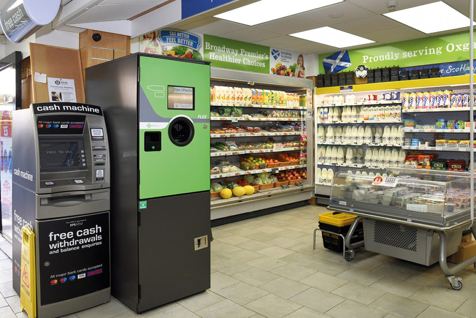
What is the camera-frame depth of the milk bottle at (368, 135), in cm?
750.4
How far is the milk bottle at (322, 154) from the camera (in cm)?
828.9
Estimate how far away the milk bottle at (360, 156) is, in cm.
787.9
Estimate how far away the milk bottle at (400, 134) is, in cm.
703.9
